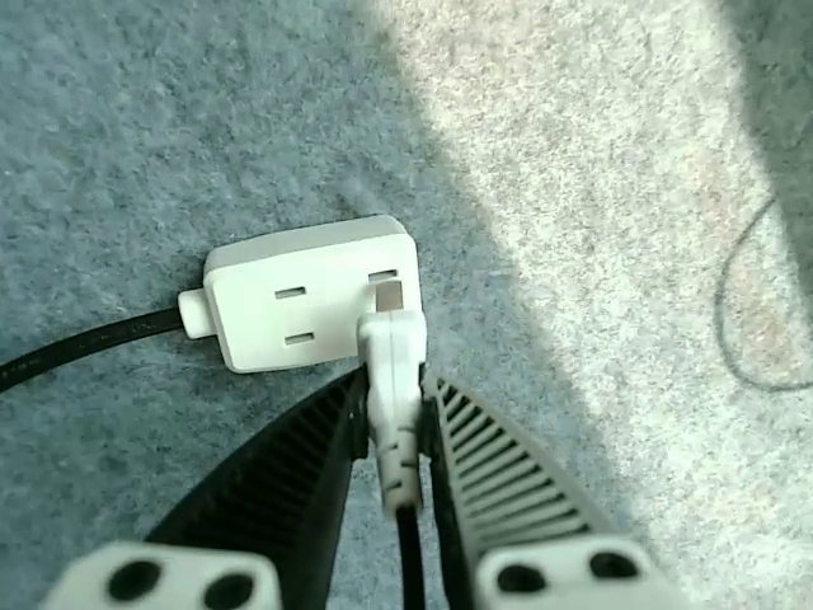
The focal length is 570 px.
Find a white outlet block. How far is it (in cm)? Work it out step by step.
Location: (306, 298)
Edge pixels: (183, 317), (418, 277)
Size in pixels = √((418 - 183)² + (317 - 277)²) = 238 px
Real size ≈ 5.8 cm
Depth = focal length · real size / size in pixels = 570 · 5.8 / 238 = 13.9 cm
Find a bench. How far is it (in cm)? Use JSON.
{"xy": [154, 113], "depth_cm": 12.9}
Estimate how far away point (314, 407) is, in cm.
11.5
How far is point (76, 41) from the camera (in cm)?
12.0
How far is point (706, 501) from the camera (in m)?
0.233
